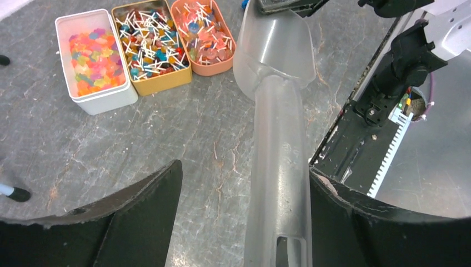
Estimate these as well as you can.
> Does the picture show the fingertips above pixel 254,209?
Yes.
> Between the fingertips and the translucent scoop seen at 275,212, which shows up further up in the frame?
The fingertips.
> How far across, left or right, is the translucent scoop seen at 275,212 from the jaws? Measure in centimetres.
Right: 1.7 centimetres.
